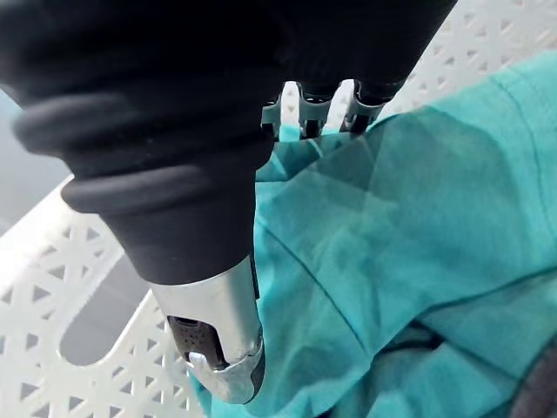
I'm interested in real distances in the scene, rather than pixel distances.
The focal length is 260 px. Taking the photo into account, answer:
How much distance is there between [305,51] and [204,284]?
6.8 cm

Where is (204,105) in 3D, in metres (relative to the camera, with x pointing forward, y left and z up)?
(0.053, 0.013, 0.023)

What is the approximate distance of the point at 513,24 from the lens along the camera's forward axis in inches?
5.00

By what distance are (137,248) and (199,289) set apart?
0.020 metres

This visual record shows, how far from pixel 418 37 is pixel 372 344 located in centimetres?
11.5

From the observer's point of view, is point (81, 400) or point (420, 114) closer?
point (81, 400)

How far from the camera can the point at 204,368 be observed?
0.075m

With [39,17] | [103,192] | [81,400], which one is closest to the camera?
[39,17]

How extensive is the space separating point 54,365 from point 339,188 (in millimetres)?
129

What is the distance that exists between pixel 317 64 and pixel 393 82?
0.032 m

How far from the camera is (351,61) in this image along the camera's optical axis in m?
0.078

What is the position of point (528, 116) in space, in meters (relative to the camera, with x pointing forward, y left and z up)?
(0.114, -0.113, 0.045)

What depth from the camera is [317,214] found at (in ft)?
0.432

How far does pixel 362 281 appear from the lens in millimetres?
127

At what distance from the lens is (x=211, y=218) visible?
0.216ft

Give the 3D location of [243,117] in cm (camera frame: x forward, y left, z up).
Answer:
(6.0, 0.6, 2.3)

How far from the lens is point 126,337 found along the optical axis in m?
0.107

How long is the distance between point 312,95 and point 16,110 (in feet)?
1.146

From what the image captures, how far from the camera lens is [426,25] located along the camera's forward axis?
7.0 cm

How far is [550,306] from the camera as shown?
0.352 feet

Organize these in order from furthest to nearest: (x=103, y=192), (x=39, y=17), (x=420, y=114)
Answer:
1. (x=420, y=114)
2. (x=103, y=192)
3. (x=39, y=17)

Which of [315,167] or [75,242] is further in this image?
[315,167]
